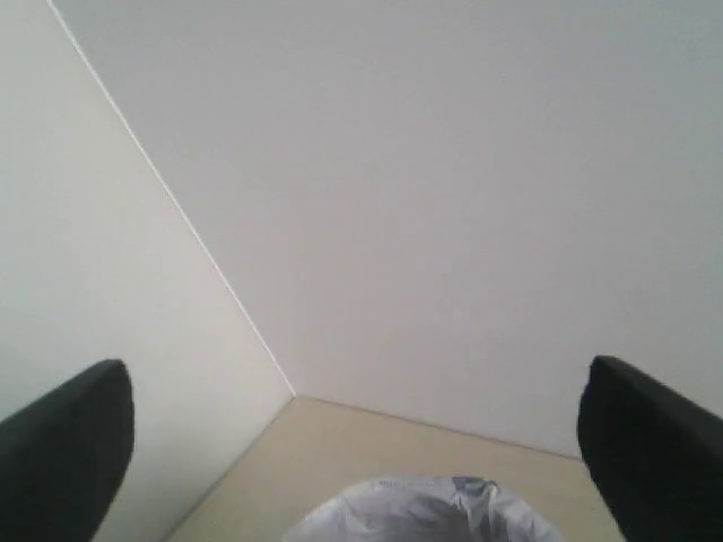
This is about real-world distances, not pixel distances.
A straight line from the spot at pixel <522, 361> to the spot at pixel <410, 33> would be 356 millimeters long.
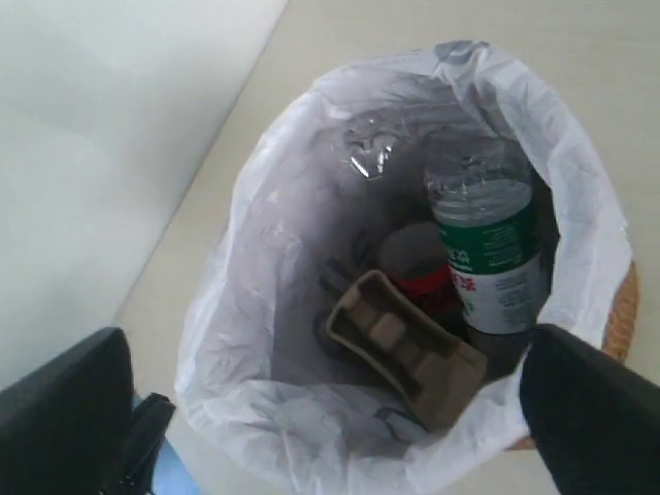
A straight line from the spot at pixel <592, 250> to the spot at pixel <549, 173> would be 41 millimeters long.
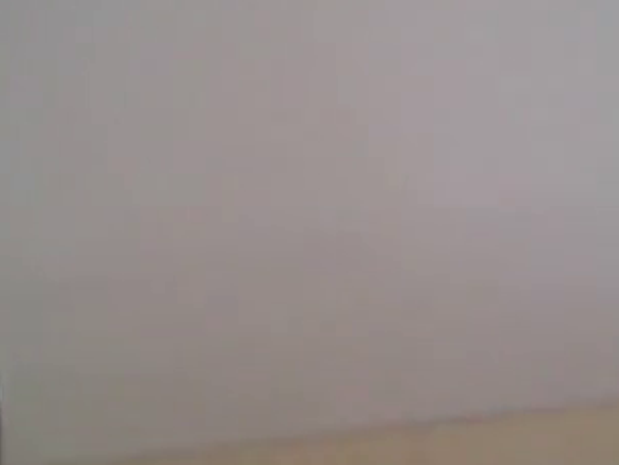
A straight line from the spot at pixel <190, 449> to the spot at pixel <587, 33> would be 431 millimeters long.
